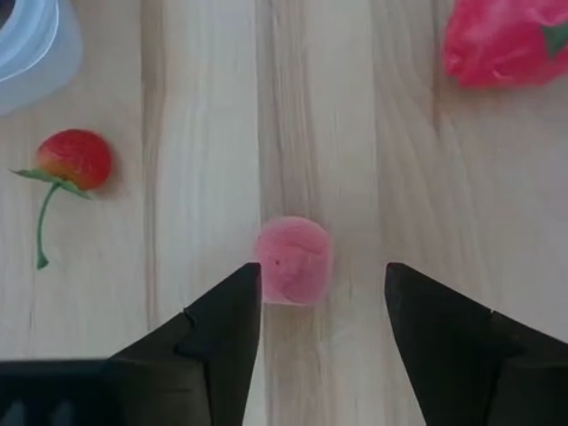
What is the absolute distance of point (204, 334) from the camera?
0.214 ft

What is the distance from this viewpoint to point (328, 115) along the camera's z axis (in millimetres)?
152

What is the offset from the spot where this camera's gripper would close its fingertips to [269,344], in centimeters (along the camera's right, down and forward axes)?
(-1.8, 3.2, 4.1)

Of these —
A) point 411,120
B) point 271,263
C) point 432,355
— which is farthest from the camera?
point 411,120

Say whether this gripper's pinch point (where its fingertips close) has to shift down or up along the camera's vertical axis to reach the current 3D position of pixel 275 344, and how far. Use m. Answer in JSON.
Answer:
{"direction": "down", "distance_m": 0.032}

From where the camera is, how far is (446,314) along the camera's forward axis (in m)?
0.072

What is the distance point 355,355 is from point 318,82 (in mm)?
109

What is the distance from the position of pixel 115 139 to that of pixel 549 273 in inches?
7.09

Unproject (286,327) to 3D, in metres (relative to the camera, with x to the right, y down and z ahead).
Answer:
(0.001, 0.045, 0.150)

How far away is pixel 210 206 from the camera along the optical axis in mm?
153

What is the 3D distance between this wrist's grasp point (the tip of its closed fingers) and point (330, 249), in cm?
4.2

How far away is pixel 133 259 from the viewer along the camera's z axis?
15.4cm

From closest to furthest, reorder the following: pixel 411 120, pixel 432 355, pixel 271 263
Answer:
pixel 432 355 < pixel 271 263 < pixel 411 120

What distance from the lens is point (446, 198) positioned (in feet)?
0.488

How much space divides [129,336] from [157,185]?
61 mm

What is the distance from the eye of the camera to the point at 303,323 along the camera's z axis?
150 millimetres

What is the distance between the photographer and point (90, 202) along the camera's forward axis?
0.155 m

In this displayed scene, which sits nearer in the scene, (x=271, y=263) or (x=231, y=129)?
(x=271, y=263)

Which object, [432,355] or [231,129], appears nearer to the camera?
[432,355]

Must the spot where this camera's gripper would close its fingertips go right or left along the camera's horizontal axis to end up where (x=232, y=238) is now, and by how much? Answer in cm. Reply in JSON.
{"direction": "left", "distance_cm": 3.3}

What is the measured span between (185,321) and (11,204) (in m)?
0.129

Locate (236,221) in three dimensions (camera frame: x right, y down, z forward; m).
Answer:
(-0.019, 0.004, 0.152)

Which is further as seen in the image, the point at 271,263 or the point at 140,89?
the point at 140,89

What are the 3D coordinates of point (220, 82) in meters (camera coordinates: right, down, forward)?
(-0.025, -0.053, 0.155)

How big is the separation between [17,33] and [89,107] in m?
0.053

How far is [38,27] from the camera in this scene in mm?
105

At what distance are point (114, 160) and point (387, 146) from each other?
0.359ft
